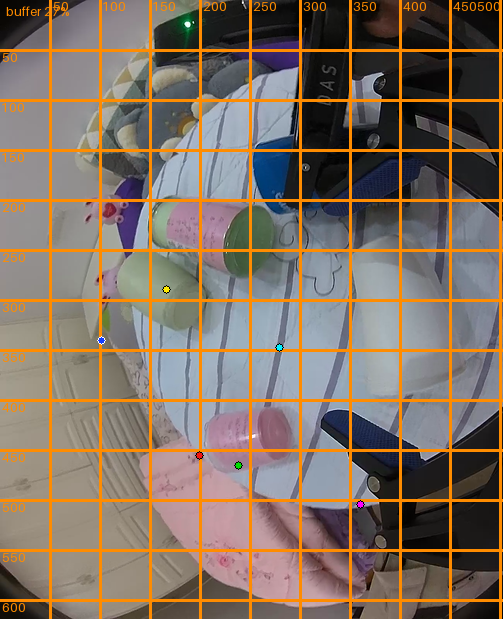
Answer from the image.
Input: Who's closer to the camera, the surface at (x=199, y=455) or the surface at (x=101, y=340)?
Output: the surface at (x=199, y=455)
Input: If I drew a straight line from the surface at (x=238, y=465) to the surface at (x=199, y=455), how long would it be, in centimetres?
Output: 65.9 centimeters
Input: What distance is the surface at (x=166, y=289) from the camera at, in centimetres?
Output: 24.0 centimeters
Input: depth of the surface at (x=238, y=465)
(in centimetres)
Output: 19.8 centimeters
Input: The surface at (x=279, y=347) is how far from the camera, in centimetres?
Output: 22.5 centimeters
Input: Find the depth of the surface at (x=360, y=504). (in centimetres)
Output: 17.6 centimeters
